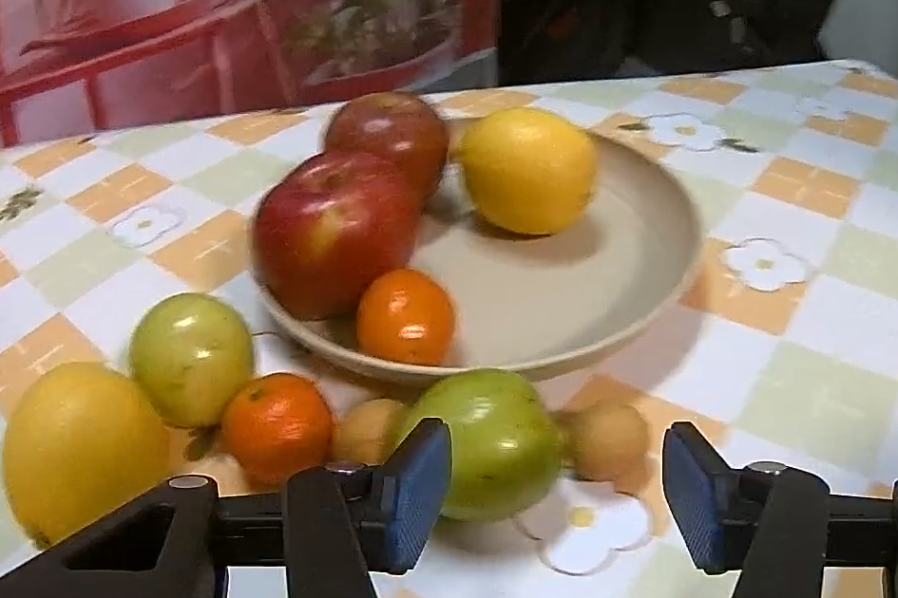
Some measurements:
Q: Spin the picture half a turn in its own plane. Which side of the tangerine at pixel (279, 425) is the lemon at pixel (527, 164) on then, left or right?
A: Left.
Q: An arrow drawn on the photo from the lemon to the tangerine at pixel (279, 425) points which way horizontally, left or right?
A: Left.
